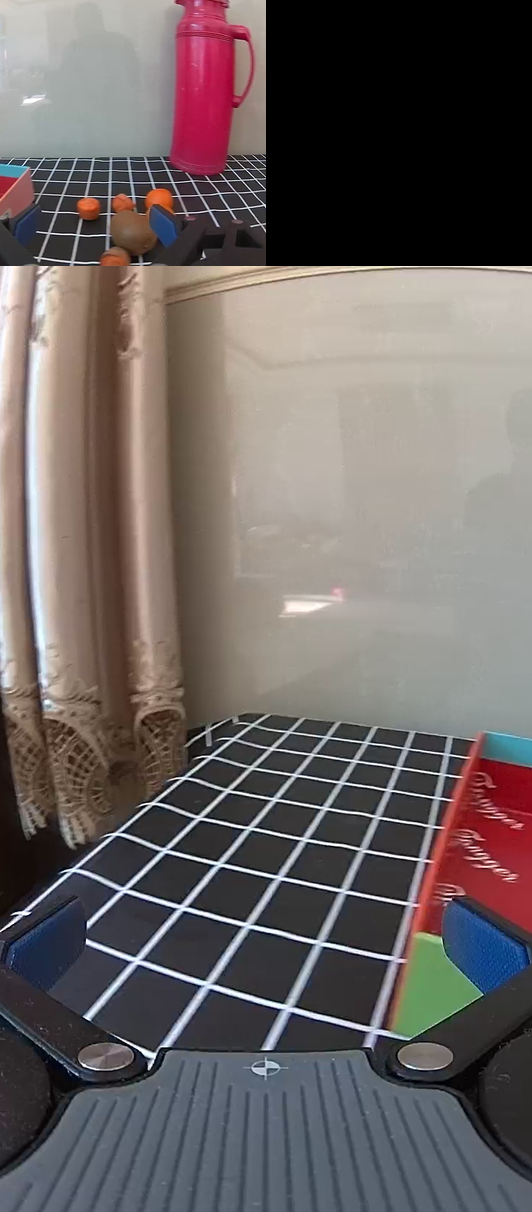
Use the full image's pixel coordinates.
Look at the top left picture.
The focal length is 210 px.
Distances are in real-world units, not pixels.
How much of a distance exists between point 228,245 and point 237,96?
402mm

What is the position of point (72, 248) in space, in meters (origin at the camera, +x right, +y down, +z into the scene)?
(-0.068, 0.136, 0.224)

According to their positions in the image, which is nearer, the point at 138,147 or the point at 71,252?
the point at 71,252

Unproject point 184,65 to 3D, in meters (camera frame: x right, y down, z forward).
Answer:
(0.103, -0.132, 0.407)

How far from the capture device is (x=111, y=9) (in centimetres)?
44.2

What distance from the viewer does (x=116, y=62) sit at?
1.564 feet

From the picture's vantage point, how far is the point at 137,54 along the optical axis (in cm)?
47.6

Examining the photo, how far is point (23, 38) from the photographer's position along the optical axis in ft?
1.43

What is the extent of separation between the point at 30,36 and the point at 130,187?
407 millimetres

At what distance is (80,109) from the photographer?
0.50 meters

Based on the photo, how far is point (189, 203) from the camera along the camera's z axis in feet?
1.08

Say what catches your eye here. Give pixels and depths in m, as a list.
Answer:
- checked desk [247, 191]: 0.364 m
- glossy wall panel [42, 74]: 0.466 m

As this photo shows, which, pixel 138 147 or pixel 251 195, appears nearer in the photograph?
pixel 251 195

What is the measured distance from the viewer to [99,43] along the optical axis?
1.514 feet

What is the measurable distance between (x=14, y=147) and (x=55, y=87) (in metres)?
0.19

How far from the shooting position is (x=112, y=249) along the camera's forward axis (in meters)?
0.20

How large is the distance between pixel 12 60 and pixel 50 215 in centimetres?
38.1
